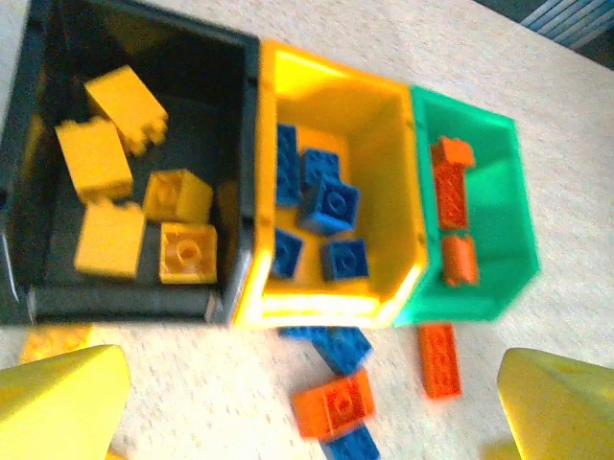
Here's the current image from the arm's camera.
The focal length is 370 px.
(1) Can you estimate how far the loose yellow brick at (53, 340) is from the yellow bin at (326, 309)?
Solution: 16.3 centimeters
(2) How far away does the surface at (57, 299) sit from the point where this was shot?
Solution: 19.3 centimeters
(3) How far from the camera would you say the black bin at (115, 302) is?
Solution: 20.5 centimeters
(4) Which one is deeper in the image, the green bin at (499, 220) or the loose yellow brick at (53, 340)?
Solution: the green bin
